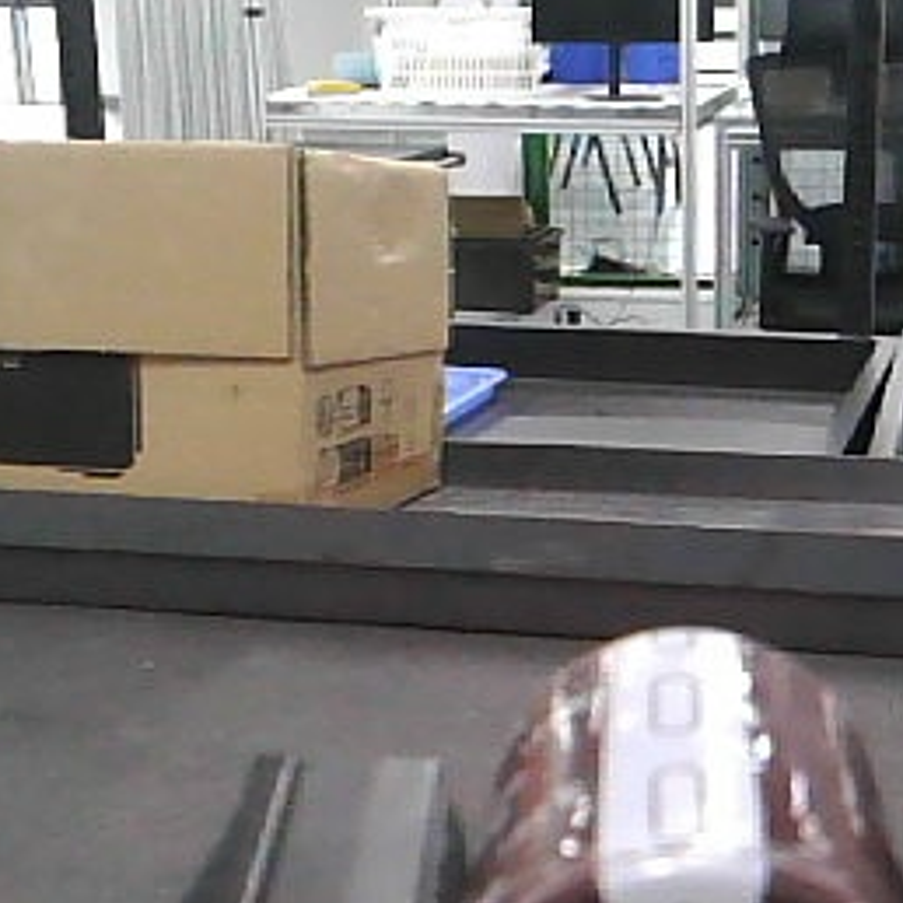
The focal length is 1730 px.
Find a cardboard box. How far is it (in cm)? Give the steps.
Position in the image: (176, 320)
Endpoints: (28, 485), (43, 146)
Span in the image = √((43 − 28)² + (485 − 146)²) = 339 px
Physical span ≈ 21.0 cm
Depth = focal length × physical span ÷ span in the image = 1730 × 21.0 ÷ 339 = 107.2 cm
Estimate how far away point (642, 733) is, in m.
0.10
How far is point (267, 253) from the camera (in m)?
1.02
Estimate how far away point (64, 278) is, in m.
1.05
